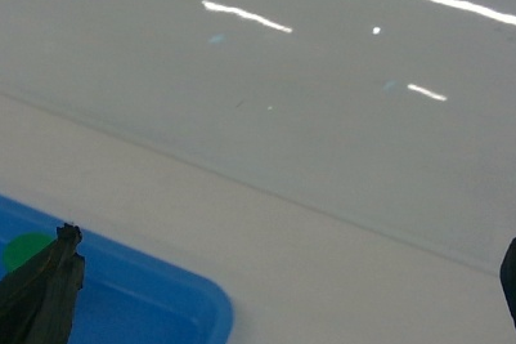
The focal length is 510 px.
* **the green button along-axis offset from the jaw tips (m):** 0.203
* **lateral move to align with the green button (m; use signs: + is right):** -0.172
